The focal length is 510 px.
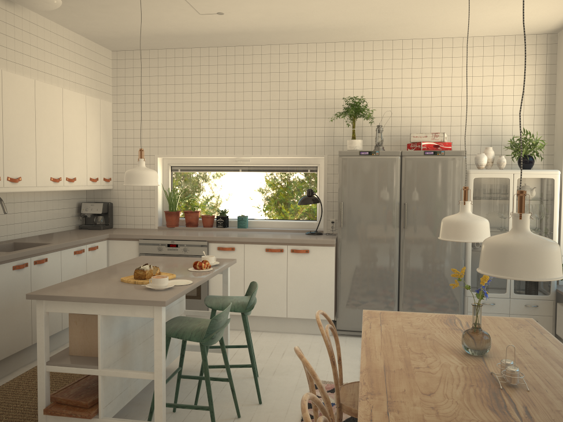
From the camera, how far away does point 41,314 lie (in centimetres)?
278

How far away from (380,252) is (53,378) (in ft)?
9.52

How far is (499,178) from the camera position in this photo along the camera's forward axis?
4.61m

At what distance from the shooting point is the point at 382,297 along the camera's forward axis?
4.78m

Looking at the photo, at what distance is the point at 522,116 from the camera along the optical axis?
16.3 feet

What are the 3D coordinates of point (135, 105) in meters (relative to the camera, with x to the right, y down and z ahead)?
(-1.61, -1.17, 5.63)

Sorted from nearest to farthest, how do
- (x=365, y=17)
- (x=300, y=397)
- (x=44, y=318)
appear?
(x=44, y=318) → (x=300, y=397) → (x=365, y=17)

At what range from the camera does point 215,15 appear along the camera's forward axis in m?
4.39

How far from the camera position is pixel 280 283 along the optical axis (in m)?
4.90

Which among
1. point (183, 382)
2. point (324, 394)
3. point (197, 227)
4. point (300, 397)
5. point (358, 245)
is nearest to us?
point (324, 394)

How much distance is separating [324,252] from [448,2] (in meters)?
2.37

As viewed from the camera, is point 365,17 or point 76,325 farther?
point 365,17

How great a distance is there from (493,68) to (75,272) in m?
4.40

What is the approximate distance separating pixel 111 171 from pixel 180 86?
1218 mm

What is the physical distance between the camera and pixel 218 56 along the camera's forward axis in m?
5.44

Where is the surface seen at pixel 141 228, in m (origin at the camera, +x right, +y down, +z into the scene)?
(-1.54, 0.20, 5.66)

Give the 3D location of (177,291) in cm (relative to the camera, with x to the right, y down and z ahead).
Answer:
(-58, 45, 285)

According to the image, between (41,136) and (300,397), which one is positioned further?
(41,136)

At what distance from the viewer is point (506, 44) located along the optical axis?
496cm

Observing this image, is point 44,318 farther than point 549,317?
No

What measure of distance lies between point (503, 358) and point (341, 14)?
3.21m

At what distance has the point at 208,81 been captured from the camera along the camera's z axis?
18.0 feet

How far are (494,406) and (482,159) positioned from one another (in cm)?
334
